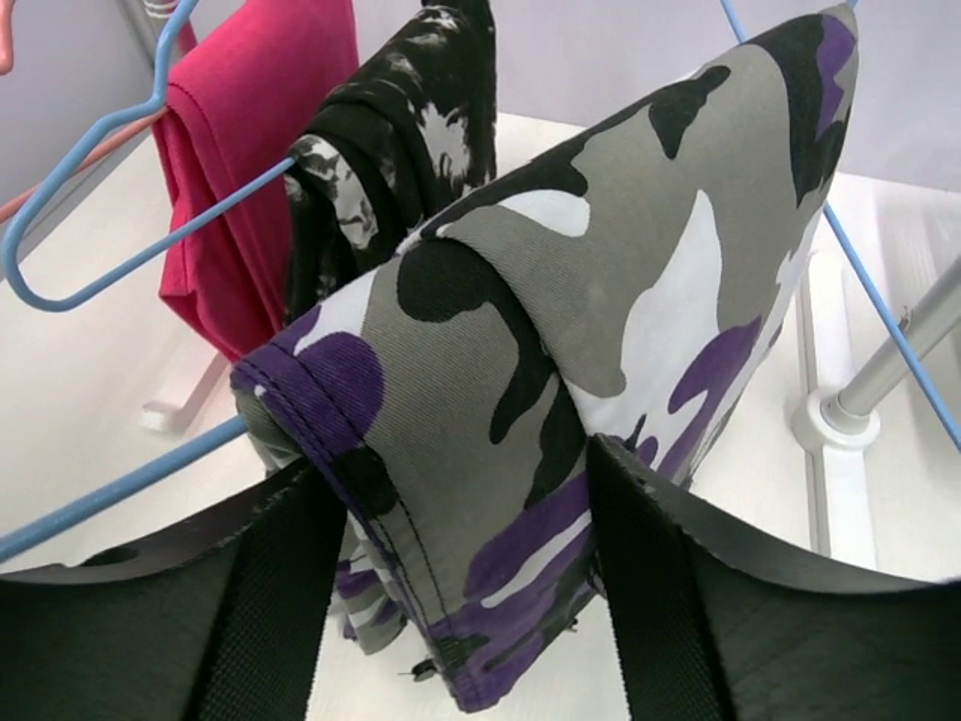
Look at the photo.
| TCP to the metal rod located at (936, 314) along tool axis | 16.5 centimetres |
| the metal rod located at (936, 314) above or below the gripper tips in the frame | Above |
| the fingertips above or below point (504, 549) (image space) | Above |
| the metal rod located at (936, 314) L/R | Right |
